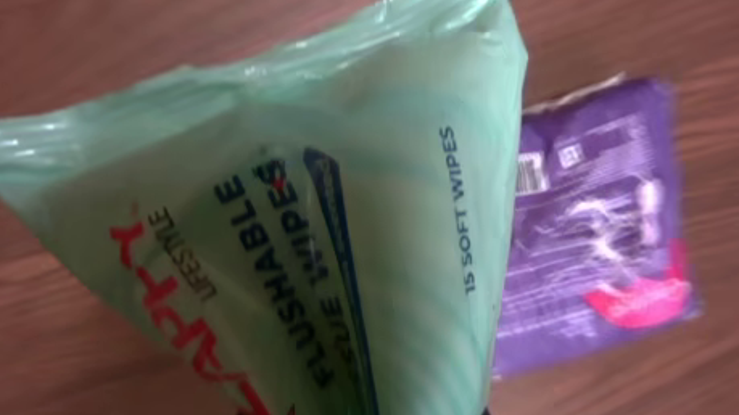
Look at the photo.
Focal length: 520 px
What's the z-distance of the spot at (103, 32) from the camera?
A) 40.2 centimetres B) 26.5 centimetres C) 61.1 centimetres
B

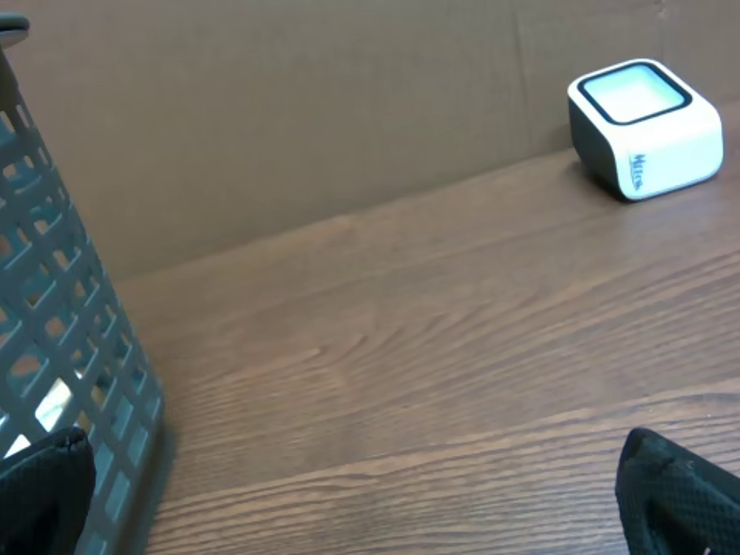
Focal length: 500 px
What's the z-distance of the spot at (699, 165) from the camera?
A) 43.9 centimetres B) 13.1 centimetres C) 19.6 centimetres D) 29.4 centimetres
A

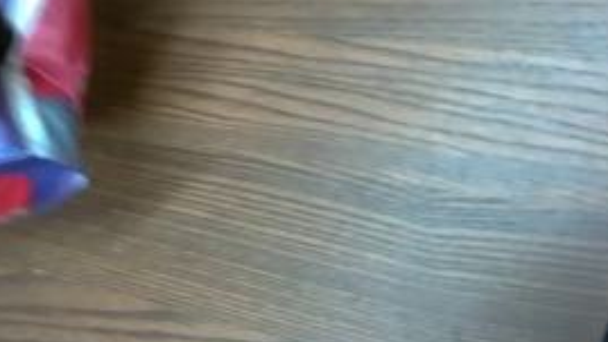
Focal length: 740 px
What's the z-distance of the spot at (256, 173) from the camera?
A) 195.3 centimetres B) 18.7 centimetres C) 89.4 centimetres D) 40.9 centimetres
D

